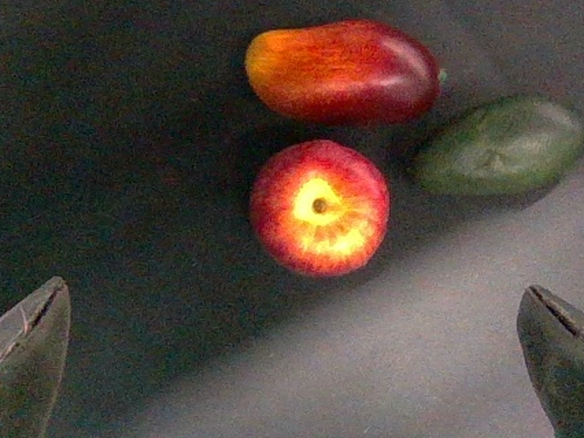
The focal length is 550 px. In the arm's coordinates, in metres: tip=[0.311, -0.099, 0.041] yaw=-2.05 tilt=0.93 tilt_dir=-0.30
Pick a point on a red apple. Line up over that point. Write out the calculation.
Red apple: at (320, 206)
Going straight down, the gripper lands at: (354, 371)
Gap right in the picture ≈ -0.011 m
Gap up in the picture ≈ 0.079 m
Picture right, in the arm's axes = (cos(yaw), sin(yaw)) = (cos(-2.05), sin(-2.05)) = (-0.461, -0.887)
Picture up, in the arm's axes = (-sin(yaw), cos(yaw)) = (0.887, -0.461)
Move = gap right × picture right + gap up × picture up = -0.011 × (-0.461, -0.887) + 0.079 × (0.887, -0.461) = (0.075, -0.027) m
Target = tip + move = (0.311, -0.099) + (0.075, -0.027) = (0.386, -0.126) m
Length of the move = √(0.075² + (-0.027)²) = 0.080 m
Lined up already (within 0.02 m)? 0.080 ≥ 0.02, so no
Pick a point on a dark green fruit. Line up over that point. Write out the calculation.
Dark green fruit: at (502, 144)
Going straight down, the gripper lands at: (354, 371)
Gap right in the picture ≈ 0.089 m
Gap up in the picture ≈ 0.116 m
Picture right, in the arm's axes = (cos(yaw), sin(yaw)) = (cos(-2.05), sin(-2.05)) = (-0.461, -0.887)
Picture up, in the arm's axes = (-sin(yaw), cos(yaw)) = (0.887, -0.461)
Move = gap right × picture right + gap up × picture up = 0.089 × (-0.461, -0.887) + 0.116 × (0.887, -0.461) = (0.062, -0.132) m
Target = tip + move = (0.311, -0.099) + (0.062, -0.132) = (0.373, -0.231) m
Length of the move = √(0.062² + (-0.132)²) = 0.146 m
Lined up already (within 0.02 m)? 0.146 ≥ 0.02, so no
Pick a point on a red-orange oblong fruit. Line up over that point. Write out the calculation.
Red-orange oblong fruit: at (344, 70)
Going straight down, the gripper lands at: (354, 371)
Gap right in the picture ≈ 0.006 m
Gap up in the picture ≈ 0.170 m
Picture right, in the arm's axes = (cos(yaw), sin(yaw)) = (cos(-2.05), sin(-2.05)) = (-0.461, -0.887)
Picture up, in the arm's axes = (-sin(yaw), cos(yaw)) = (0.887, -0.461)
Move = gap right × picture right + gap up × picture up = 0.006 × (-0.461, -0.887) + 0.170 × (0.887, -0.461) = (0.148, -0.084) m
Target = tip + move = (0.311, -0.099) + (0.148, -0.084) = (0.459, -0.183) m
Length of the move = √(0.148² + (-0.084)²) = 0.170 m
Lined up already (within 0.02 m)? 0.170 ≥ 0.02, so no
